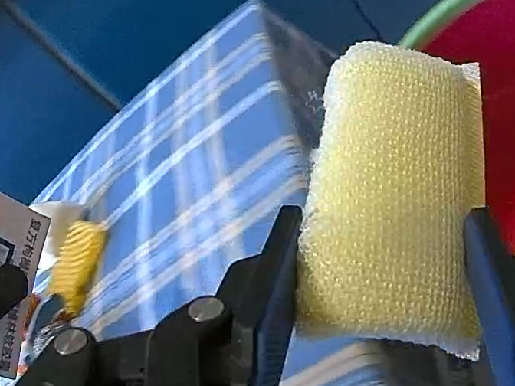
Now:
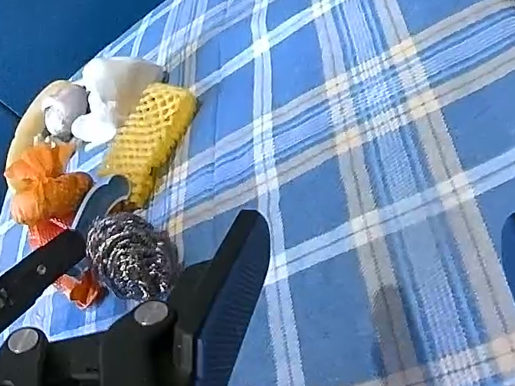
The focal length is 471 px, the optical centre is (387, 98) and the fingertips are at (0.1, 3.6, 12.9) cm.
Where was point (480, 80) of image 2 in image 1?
[264, 208]
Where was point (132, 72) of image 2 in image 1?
[60, 214]
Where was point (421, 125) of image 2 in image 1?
[228, 247]
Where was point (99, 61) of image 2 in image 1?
[39, 203]
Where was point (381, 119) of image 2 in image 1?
[207, 243]
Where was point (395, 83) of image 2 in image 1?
[217, 214]
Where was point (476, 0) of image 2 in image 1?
[271, 141]
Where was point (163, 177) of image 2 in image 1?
[88, 293]
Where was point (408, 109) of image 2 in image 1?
[222, 235]
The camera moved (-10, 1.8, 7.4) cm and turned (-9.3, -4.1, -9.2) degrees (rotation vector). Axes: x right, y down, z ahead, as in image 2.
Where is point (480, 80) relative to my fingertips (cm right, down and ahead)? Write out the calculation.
In image 1: (264, 208)
Lens distortion: small
Without the rotation = (264, 208) rotated by (9.3, 4.1, 9.2) degrees = (292, 111)
Disparity in x = 292 - 480 = -188 px
Pixels from centre = 292 - 387 = -95 px
Depth = (focal length * move right - pixels from centre * move ahead) / disparity = (471 * (-10) - (-95) * 7.4) / (-188) = (-4710 - (-703)) / (-188) = -4007 / (-188) = 21.3 cm
Right of the camera = (x - centre x) * depth / focal length = (480 - 387) * 21.3 / 471 = 4.2 cm
Down from the camera = (y - centre y) * depth / focal length = (80 - 98) * 21.3 / 471 = -0.8 cm
Offset = (right, down, depth) - fingertips = (4.2, -0.8, 21.3) - (0.1, 3.6, 12.9) = (4.1, -4.4, 8.4) cm
Between the fingers? no
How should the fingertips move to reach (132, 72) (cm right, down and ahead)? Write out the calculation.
In image 1: (60, 214)
Lens distortion: too large to triangulate
Estimated depth ~ 30.5 cm
Right of the camera ~ -18.5 cm
Down from the camera ~ -1.9 cm
Offset = (right, down, depth) - fingertips = (-18.5, -1.9, 30.5) - (0.1, 3.6, 12.9) = (-18.6, -5.5, 17.6) cm
Between the fingers? no
